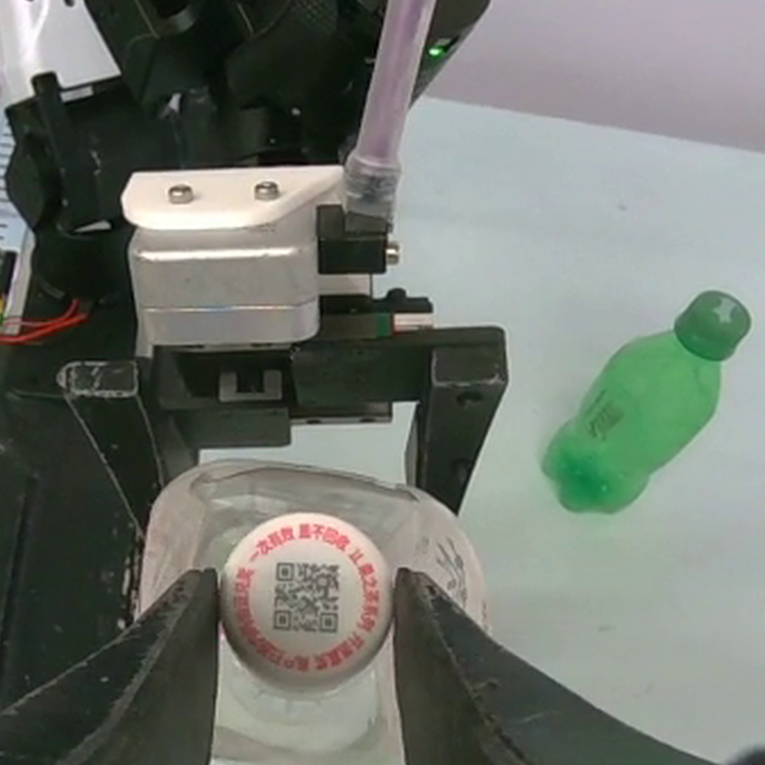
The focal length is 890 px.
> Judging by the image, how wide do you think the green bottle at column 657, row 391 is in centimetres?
Probably around 5.9 cm.
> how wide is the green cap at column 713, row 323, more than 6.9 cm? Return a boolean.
false
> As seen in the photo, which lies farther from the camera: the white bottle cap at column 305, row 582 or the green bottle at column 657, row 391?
The green bottle is further away.
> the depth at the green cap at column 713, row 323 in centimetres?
It's about 42.2 cm away.
